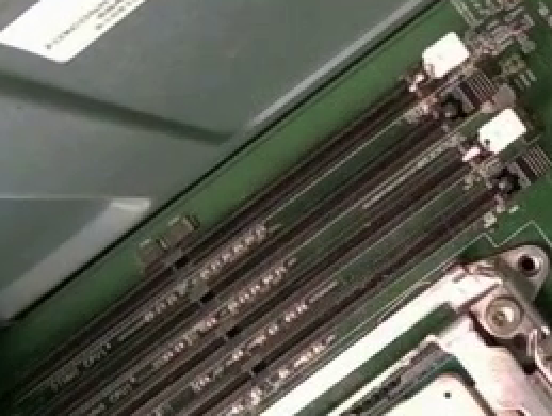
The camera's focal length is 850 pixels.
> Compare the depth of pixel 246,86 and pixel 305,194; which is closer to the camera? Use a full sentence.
Of pixel 246,86 and pixel 305,194, the lower depth value goes to pixel 246,86.
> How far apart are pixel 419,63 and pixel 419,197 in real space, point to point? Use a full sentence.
The Euclidean distance from pixel 419,63 to pixel 419,197 measures 1.2 in.
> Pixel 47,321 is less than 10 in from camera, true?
Yep
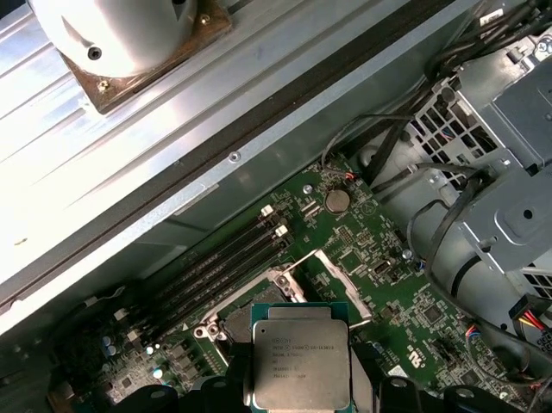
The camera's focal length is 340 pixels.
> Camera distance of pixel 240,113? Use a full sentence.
Pixel 240,113 lies at roughly 12.6 in from the camera.
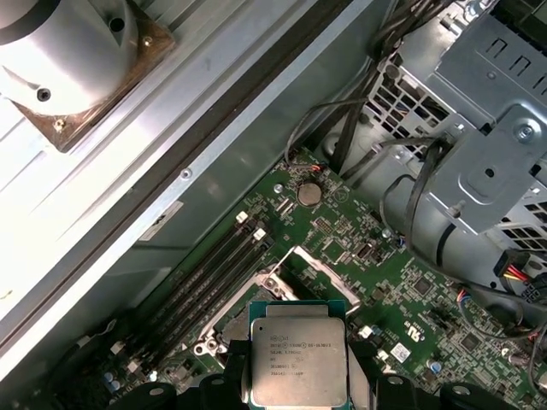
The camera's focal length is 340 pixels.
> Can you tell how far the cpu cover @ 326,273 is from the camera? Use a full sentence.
From where the picture was taken, the cpu cover @ 326,273 is about 11.3 in away.
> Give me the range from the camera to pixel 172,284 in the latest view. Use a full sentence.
Pixel 172,284 in the latest view is at a depth of 11.5 in.
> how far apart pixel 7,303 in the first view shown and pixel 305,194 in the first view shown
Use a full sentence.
The distance of pixel 7,303 in the first view shown from pixel 305,194 in the first view shown is about 3.0 in.
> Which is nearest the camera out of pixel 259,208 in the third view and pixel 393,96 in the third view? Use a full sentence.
Comparing how far pixel 259,208 in the third view and pixel 393,96 in the third view are from the camera, the nearer is pixel 393,96 in the third view.
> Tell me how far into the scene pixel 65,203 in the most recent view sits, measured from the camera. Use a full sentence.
From where the picture was taken, pixel 65,203 in the most recent view is about 12.8 in away.
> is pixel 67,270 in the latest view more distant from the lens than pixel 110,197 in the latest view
Nope
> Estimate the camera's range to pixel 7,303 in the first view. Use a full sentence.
The estimated depth of pixel 7,303 in the first view from the camera is 8.5 in.
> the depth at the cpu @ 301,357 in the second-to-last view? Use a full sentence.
The cpu @ 301,357 in the second-to-last view has a depth from the camera of 5.8 in.
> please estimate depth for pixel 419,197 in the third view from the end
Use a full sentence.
The distance from the camera to pixel 419,197 in the third view from the end comes out to 7.7 in.
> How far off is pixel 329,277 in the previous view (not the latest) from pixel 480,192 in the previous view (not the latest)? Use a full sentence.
A straight line from pixel 480,192 in the previous view (not the latest) to pixel 329,277 in the previous view (not the latest) would be 5.2 in long.
